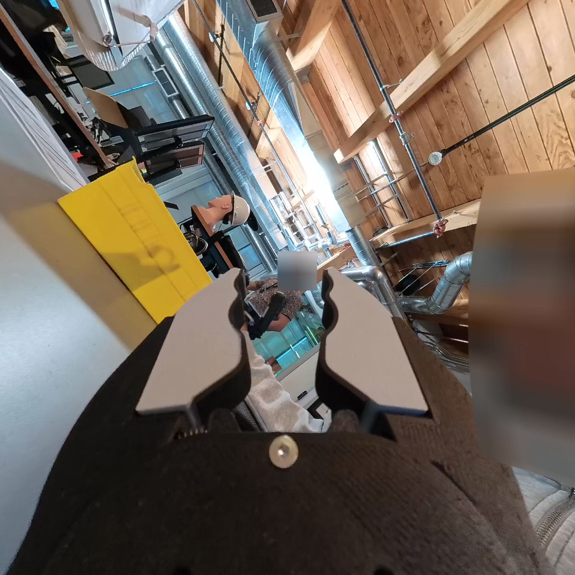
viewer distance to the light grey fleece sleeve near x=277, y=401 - 17.2 inches
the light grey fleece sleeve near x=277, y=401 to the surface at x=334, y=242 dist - 121.6 inches
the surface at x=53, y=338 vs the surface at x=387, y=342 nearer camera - the surface at x=387, y=342
